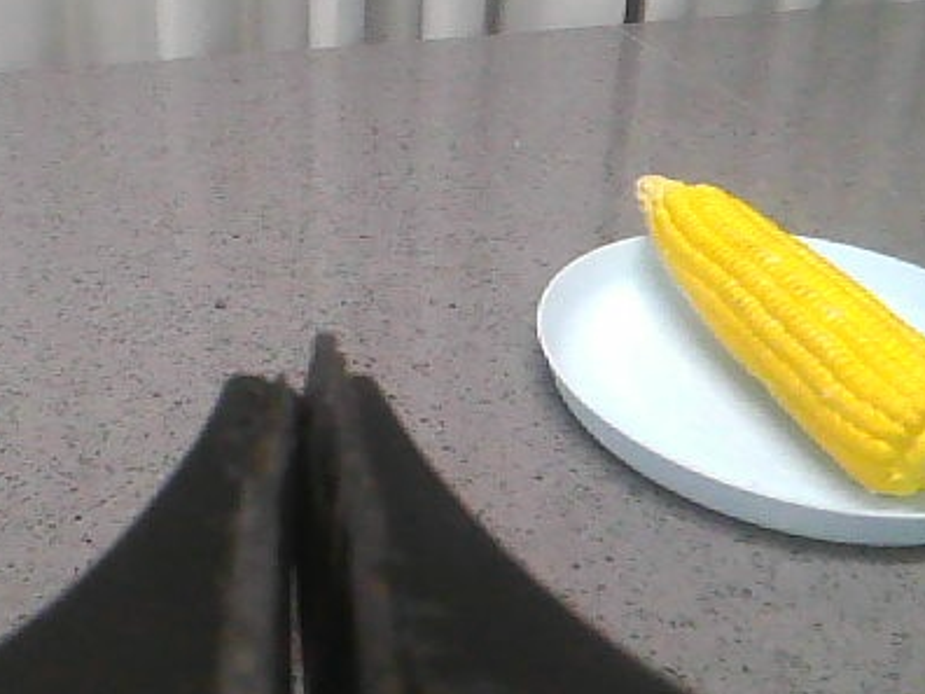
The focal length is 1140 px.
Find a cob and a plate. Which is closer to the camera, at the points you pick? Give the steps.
Cob: at (888, 405), depth: about 35.1 cm
Plate: at (643, 375), depth: about 42.7 cm
Comparison: 35.1 < 42.7
Answer: cob
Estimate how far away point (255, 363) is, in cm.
44.1
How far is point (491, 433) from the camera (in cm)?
40.2
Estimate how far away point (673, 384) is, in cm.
42.3
